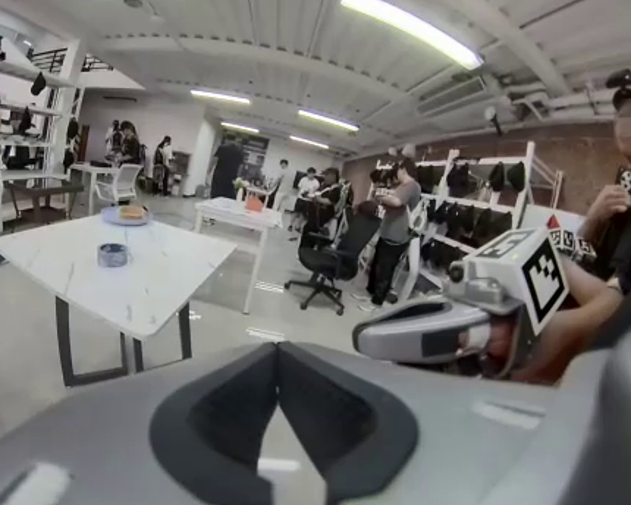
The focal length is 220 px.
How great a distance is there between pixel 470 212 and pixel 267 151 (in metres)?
4.29

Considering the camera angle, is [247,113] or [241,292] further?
[247,113]

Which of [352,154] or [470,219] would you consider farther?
[352,154]

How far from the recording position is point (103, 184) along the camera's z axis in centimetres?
201.3

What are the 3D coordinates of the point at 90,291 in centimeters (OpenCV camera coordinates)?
(-51.0, 10.4, 34.8)

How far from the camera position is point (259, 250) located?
62.64 inches

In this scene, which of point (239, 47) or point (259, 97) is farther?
point (259, 97)

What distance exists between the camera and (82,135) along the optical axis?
3.13 meters

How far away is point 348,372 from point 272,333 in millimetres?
1668

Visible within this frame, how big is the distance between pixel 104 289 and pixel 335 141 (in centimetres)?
541.8

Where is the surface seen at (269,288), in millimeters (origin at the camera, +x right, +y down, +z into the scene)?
(-473, 381, 2268)

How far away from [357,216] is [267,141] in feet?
11.58

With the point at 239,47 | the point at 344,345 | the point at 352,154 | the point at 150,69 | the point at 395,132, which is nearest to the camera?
the point at 344,345

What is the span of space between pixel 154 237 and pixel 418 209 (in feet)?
8.72

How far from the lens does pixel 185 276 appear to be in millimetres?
583

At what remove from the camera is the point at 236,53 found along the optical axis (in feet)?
7.18

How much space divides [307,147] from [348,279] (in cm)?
390.3

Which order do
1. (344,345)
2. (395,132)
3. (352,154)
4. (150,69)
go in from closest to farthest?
(344,345) → (150,69) → (395,132) → (352,154)

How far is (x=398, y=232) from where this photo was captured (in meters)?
2.39

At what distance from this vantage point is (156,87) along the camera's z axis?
11.111 ft

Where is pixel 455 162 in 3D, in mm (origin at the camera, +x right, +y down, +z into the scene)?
(1585, -953, 2231)

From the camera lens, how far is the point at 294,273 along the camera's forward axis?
2.85 metres

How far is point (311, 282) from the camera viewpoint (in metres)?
2.37
